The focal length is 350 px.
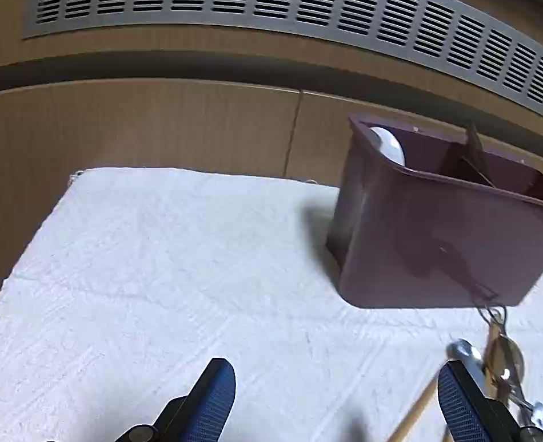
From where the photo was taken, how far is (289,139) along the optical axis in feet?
1.13

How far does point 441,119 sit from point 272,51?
0.619 feet

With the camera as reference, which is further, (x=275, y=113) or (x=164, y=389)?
(x=275, y=113)

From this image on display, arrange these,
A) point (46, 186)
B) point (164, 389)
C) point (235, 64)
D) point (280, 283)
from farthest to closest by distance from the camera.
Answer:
point (46, 186) > point (235, 64) > point (280, 283) > point (164, 389)

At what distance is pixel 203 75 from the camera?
31.4 cm

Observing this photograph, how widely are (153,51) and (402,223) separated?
268 millimetres

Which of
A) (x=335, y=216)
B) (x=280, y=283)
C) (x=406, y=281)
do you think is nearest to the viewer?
(x=406, y=281)

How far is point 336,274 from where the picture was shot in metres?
0.25

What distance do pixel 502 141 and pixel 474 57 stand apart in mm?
118

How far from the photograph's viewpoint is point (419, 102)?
0.32 metres

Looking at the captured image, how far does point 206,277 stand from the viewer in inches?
9.06

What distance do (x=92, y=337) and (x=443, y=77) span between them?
36.2 cm

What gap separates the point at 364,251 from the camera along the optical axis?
20.4 centimetres

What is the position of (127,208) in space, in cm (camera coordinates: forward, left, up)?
(28.3, 12.4, 1.3)

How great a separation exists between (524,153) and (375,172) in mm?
296

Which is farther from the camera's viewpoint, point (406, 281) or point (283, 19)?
point (283, 19)

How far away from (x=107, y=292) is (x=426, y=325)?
0.21 meters

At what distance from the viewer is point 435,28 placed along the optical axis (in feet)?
0.89

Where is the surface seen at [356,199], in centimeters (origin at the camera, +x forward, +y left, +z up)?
(21.2, -5.2, 1.4)

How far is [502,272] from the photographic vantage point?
21.4 centimetres

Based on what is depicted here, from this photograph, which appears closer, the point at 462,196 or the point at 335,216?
the point at 462,196

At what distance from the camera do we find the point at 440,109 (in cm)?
32.6

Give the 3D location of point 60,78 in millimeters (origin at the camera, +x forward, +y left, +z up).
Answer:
(300, 225, 153)
